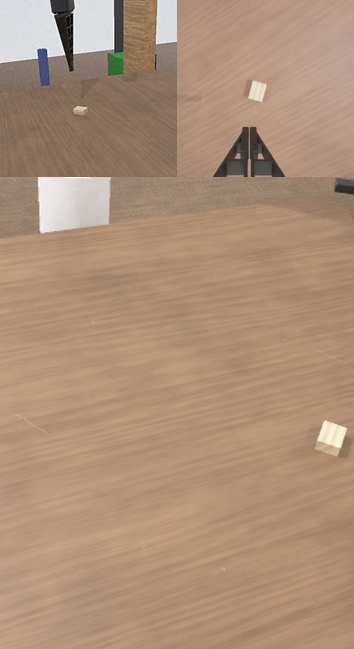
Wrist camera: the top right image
Range to the block seen at (257, 90) (centimeters)? Reply in plain English.
=> It's roughly 25.9 centimetres from the lens.
Which is farther from the spot the photo was taken from, the spot at pixel (316, 158) or the spot at pixel (346, 3)? Reply in plain English.
=> That would be the spot at pixel (316, 158).
Can you measure the spot at pixel (280, 125) to the block seen at (257, 90) (centimeters)? Reply in plain English.
=> I'd say 7.0 centimetres.
